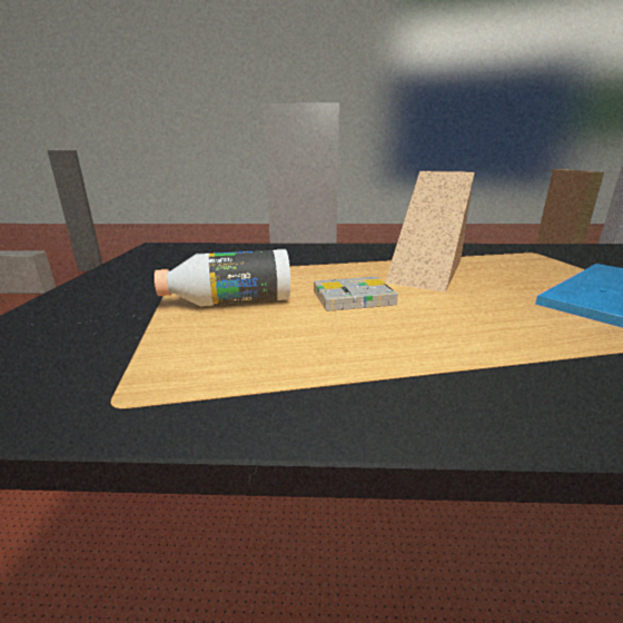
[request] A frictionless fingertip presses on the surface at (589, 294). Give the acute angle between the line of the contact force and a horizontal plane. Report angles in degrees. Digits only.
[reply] 90
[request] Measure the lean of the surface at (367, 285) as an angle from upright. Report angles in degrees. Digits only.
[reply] 90
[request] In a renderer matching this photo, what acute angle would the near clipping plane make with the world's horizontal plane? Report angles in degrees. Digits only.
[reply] 67
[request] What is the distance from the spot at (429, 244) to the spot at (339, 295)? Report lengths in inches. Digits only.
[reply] 7.2
